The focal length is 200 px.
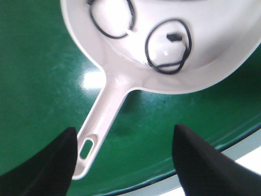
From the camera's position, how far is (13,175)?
0.234 feet

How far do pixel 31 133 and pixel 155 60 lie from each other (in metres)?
0.26

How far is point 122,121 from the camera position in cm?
31.1

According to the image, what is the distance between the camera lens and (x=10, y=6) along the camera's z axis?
32.2 centimetres

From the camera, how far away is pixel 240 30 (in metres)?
0.23

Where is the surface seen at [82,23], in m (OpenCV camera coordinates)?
(-0.054, -0.082, 0.252)

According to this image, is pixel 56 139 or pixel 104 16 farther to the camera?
pixel 104 16

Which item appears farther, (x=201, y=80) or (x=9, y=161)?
(x=9, y=161)

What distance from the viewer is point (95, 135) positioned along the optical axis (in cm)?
24.1

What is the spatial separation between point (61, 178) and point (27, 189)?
0.099 feet

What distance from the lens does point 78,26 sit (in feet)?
0.79

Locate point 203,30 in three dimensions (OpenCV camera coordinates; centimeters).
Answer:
(9.7, -7.2, 25.1)

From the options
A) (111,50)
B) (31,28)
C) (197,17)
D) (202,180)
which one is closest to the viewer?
(202,180)

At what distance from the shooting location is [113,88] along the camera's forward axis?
233mm

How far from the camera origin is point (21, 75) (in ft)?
1.15

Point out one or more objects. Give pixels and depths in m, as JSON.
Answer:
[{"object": "handle", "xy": [104, 120], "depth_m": 0.236}]

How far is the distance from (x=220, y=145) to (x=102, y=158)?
0.597 ft

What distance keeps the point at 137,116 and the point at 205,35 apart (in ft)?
0.47
